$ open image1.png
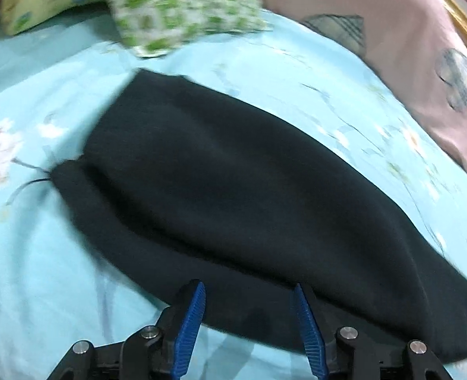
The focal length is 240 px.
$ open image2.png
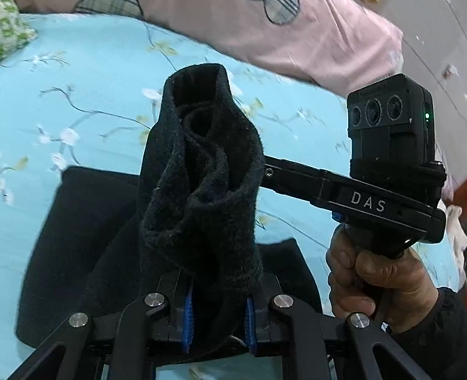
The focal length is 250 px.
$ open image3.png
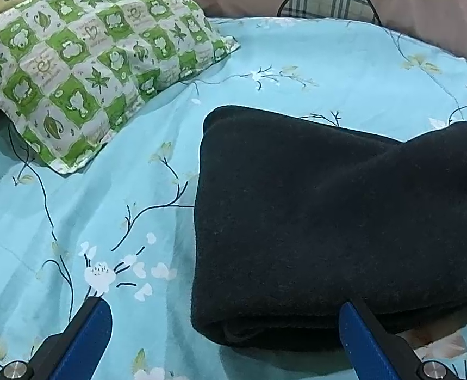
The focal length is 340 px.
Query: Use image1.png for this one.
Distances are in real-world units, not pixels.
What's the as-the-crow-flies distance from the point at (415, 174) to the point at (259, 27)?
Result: 0.44 meters
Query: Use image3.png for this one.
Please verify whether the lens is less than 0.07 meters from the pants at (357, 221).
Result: Nope
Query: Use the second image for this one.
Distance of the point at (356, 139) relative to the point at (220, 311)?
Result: 0.17 meters
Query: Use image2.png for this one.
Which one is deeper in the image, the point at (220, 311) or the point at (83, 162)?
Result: The point at (83, 162)
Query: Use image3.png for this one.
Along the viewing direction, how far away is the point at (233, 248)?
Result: 0.15 meters
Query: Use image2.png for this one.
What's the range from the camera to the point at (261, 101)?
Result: 0.53 meters
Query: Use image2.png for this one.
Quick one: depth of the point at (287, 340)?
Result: 0.07 meters
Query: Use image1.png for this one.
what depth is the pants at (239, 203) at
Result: 0.15 meters
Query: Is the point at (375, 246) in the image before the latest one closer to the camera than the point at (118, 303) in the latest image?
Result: Yep
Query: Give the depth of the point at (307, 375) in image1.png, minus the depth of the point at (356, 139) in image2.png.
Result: -0.07 meters
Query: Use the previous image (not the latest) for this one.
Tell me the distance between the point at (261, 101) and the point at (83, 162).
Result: 0.39 meters
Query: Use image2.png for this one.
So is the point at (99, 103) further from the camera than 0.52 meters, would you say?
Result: Nope
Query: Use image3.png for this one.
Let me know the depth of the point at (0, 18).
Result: 0.27 meters
